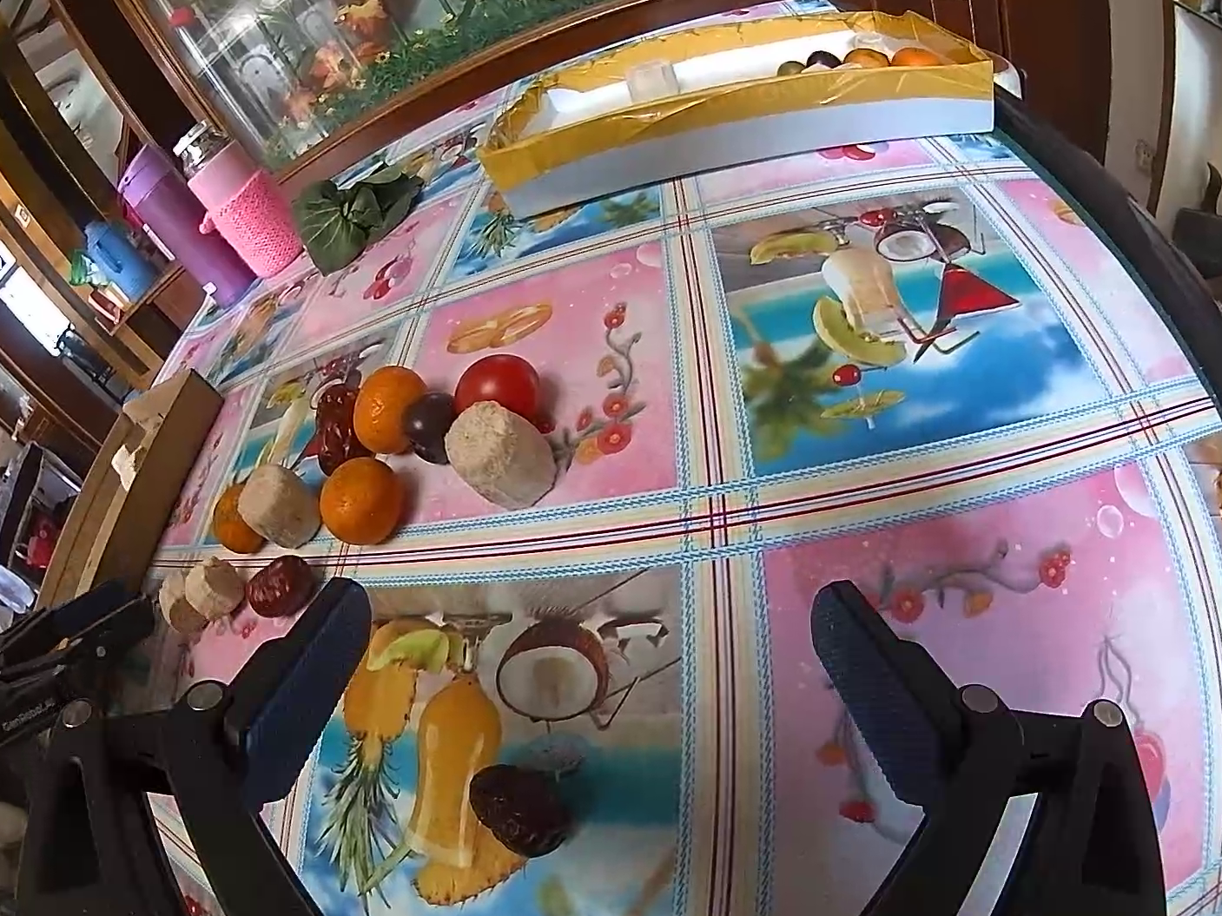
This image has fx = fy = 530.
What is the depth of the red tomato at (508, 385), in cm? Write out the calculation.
Real size ≈ 2.9 cm
Opposite edges: (459, 381), (539, 388)
Apparent size = √((539 − 459)² + (388 − 381)²) = 80 px
Depth = focal length × real size / apparent size = 530 × 2.9 / 80 = 19.2 cm
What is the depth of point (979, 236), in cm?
16.2
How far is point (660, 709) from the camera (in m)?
0.12
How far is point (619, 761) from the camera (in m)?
0.11
